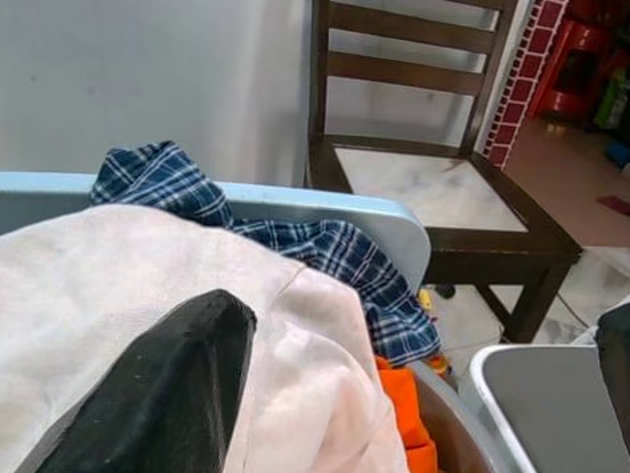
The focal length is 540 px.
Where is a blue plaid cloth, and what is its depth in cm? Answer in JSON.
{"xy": [156, 175], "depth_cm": 30.6}
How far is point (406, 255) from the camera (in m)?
0.411
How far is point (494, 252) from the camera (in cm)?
81.6
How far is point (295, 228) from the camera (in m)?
0.352
